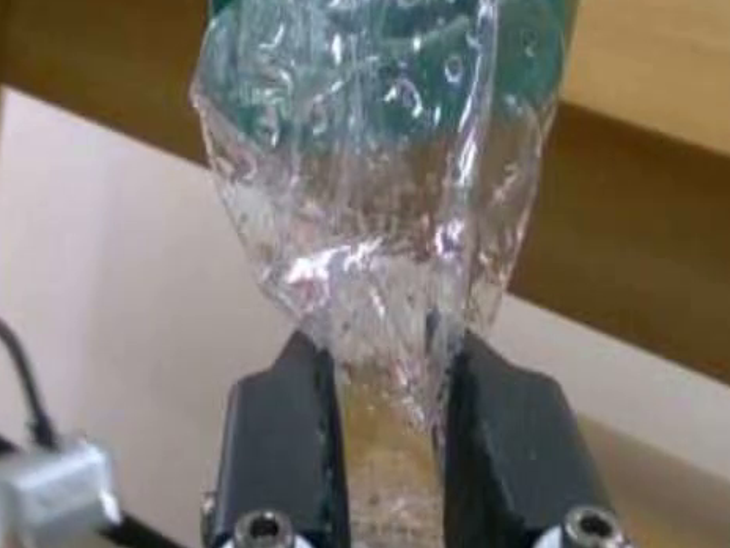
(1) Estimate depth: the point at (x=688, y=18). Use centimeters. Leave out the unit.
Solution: 45.4
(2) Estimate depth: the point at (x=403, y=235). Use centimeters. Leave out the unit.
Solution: 11.9
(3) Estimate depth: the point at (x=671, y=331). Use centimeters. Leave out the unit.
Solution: 75.7
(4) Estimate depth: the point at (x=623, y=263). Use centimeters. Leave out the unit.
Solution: 76.3
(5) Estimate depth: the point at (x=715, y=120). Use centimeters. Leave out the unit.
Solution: 44.8
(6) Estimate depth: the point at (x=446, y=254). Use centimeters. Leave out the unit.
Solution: 11.9
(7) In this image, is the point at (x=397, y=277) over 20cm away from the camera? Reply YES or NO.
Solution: NO.
